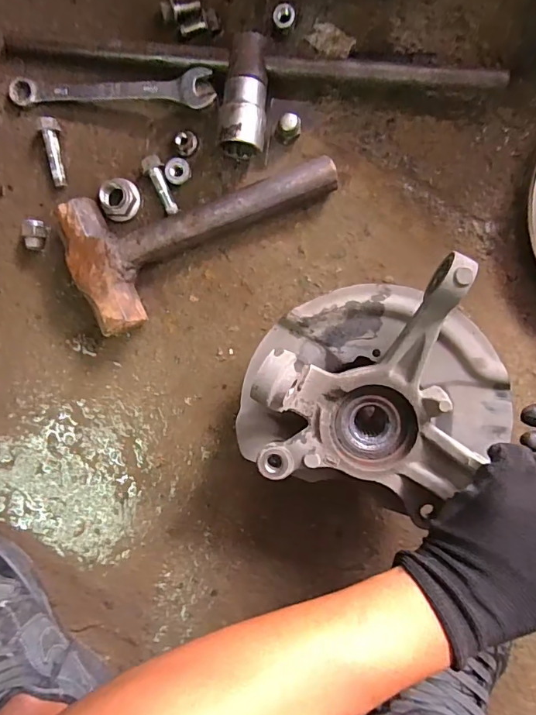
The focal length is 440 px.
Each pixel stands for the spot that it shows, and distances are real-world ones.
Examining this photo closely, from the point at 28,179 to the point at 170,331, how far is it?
21.0 cm

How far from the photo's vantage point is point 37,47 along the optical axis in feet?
1.398

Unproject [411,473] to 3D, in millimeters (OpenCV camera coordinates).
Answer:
(109, 88, 333)

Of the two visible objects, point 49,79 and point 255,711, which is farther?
point 49,79

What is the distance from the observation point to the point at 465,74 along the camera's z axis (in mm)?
368

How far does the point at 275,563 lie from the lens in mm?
471

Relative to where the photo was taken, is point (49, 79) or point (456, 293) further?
point (49, 79)

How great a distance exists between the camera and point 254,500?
0.466 metres

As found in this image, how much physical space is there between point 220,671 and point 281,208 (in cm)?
35.1

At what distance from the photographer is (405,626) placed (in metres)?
0.241

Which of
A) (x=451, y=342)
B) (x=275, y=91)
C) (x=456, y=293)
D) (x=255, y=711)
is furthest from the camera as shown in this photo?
(x=275, y=91)

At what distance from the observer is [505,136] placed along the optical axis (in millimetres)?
401

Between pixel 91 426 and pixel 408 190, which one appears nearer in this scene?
pixel 408 190

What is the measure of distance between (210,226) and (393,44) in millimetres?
236

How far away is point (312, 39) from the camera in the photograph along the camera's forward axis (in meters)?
0.406

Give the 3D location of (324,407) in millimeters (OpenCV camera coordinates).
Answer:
(44, 40, 347)

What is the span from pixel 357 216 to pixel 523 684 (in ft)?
1.686

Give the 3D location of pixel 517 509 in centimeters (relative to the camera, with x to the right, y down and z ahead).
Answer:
(13.9, 8.5, 24.4)

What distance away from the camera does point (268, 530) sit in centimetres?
46.6

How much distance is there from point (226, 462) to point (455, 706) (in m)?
0.296

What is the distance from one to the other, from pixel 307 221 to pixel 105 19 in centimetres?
27.0

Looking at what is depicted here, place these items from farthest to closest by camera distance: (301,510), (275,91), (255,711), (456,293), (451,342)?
(301,510) > (275,91) > (451,342) > (456,293) > (255,711)

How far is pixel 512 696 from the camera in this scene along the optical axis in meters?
0.463
